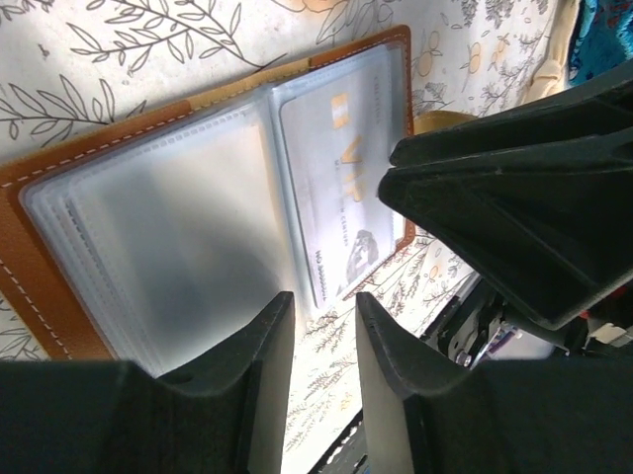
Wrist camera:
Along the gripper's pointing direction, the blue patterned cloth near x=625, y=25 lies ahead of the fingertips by 215 millimetres.
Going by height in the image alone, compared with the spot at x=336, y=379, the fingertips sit higher.
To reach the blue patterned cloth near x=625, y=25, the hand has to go right.
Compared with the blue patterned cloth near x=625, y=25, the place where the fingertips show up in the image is lower.
